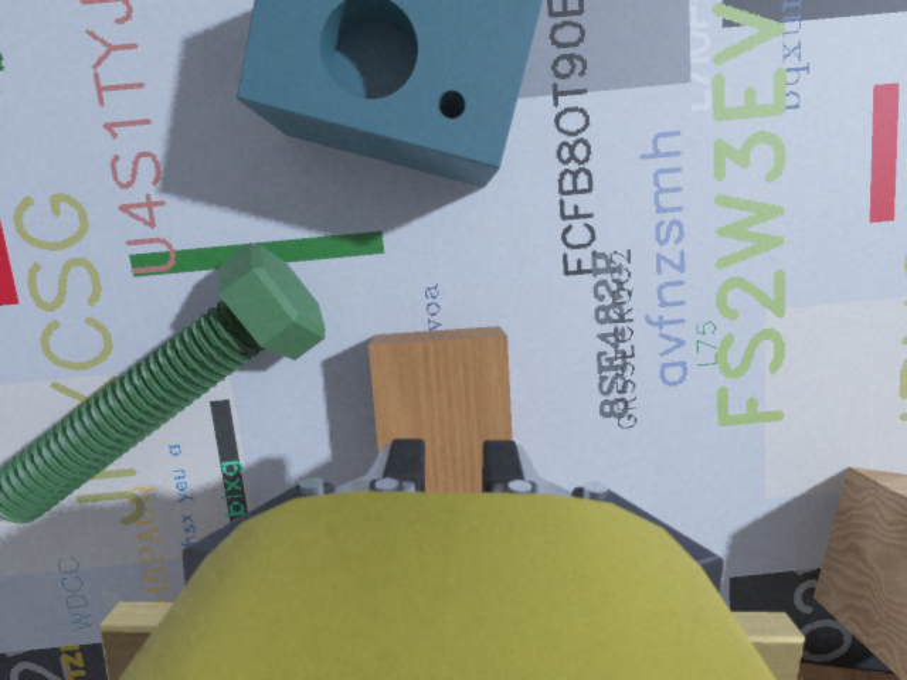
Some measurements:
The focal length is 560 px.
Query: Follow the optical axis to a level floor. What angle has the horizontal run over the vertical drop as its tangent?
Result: About 10°.
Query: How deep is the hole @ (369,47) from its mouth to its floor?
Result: About 1.6 centimetres.
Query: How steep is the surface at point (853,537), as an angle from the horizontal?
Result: About 90°.
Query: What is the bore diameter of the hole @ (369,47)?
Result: About 2.3 centimetres.
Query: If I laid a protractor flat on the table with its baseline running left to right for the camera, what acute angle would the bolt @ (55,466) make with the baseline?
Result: About 36°.
